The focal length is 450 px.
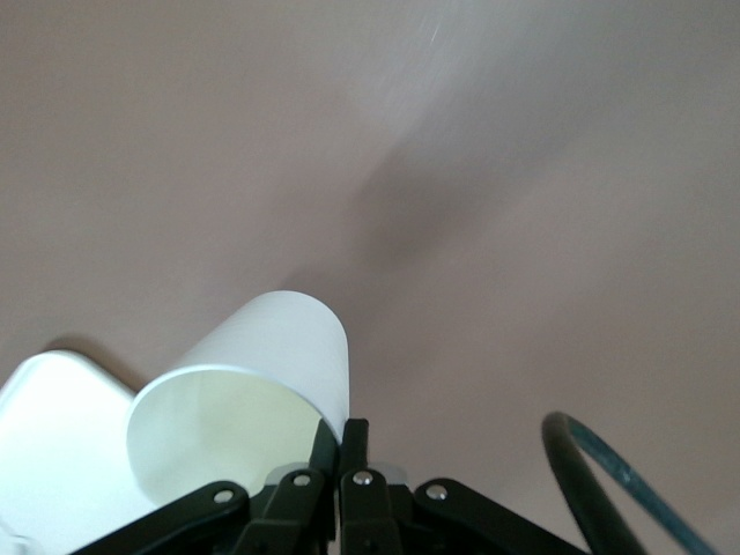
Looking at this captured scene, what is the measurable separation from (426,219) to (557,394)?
0.163m

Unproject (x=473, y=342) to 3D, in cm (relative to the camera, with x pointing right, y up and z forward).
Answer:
(7.2, -4.5, 31.7)

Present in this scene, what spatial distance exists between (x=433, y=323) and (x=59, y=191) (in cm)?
27.0

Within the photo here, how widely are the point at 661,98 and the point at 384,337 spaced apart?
0.755 ft

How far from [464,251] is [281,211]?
4.90 inches

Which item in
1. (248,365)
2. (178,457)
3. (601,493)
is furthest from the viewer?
(178,457)

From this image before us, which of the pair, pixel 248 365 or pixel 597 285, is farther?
pixel 597 285

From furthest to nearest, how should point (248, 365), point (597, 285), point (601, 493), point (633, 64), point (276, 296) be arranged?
point (597, 285) → point (633, 64) → point (276, 296) → point (248, 365) → point (601, 493)

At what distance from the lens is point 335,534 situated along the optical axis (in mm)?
130

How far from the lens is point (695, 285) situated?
299 mm

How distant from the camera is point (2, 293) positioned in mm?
322

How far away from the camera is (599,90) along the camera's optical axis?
0.881 feet

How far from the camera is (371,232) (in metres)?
0.299

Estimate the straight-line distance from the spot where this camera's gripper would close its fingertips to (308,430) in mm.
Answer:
42

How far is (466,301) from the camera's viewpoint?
0.309 metres

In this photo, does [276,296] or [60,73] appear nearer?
[276,296]

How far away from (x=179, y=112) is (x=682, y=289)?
0.351m

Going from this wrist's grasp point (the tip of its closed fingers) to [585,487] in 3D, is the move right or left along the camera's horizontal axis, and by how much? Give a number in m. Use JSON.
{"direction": "right", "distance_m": 0.057}

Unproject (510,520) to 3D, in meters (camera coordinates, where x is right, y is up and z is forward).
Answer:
(0.030, -0.053, 0.098)

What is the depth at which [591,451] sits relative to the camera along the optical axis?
1.065 feet

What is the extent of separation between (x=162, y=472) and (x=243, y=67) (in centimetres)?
23.1

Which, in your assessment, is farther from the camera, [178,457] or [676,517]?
[676,517]

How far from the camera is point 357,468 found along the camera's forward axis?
0.124 m

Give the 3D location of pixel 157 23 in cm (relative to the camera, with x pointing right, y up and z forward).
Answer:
(-13.0, 15.5, 26.8)

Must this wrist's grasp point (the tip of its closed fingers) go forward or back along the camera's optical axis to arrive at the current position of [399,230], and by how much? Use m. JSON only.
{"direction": "forward", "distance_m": 0.134}

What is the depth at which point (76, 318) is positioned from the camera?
0.325 m

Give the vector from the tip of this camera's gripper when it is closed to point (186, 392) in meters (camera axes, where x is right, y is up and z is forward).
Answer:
(-0.062, 0.016, 0.010)
